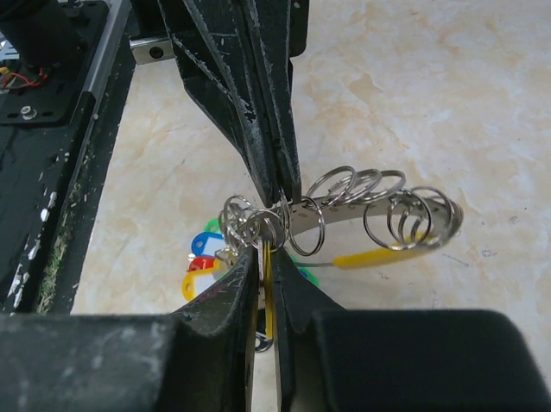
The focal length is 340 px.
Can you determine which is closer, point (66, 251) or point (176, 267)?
point (176, 267)

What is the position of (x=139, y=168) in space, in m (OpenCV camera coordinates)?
(-0.122, -0.034, 0.304)

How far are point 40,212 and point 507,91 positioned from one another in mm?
439

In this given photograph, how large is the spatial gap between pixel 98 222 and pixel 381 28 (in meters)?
0.354

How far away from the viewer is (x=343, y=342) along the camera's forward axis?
0.036 m

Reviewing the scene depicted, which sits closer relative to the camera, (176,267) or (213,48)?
(213,48)

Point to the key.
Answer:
[268,299]

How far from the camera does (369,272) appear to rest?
0.246m

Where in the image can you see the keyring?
(319, 213)

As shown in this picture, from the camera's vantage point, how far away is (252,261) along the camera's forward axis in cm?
12.9

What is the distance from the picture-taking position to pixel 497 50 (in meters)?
0.348

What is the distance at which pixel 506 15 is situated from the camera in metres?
0.373

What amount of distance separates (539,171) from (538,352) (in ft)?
1.034

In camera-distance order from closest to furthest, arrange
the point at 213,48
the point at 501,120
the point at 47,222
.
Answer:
the point at 213,48, the point at 47,222, the point at 501,120

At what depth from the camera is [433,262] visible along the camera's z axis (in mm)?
246

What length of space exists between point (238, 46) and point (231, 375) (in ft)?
0.294

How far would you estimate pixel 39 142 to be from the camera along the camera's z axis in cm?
32.3

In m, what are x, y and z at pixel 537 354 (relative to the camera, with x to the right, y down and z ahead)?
(0.025, 0.014, 0.032)

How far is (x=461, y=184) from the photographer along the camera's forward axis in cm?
27.6
